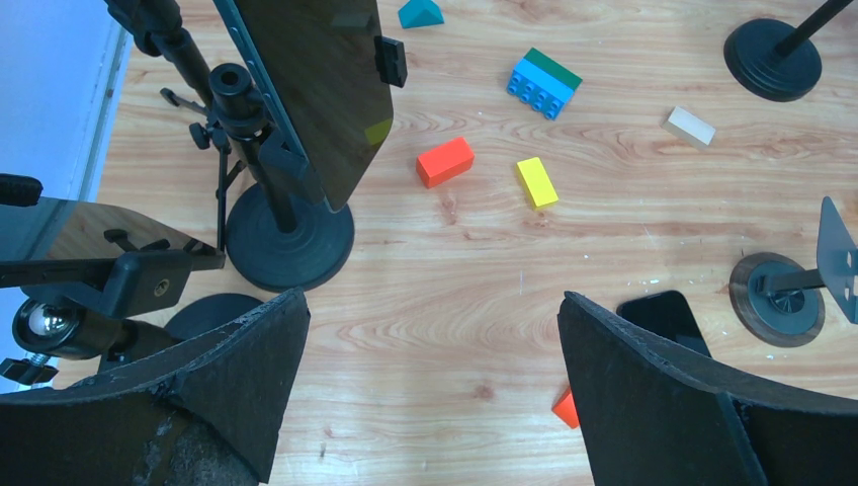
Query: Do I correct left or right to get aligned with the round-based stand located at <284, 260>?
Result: left
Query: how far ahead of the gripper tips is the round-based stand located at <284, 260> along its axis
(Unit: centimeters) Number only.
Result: 14.5
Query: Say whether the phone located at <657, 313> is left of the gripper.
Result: No.
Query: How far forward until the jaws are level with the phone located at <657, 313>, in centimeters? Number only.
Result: 12.5
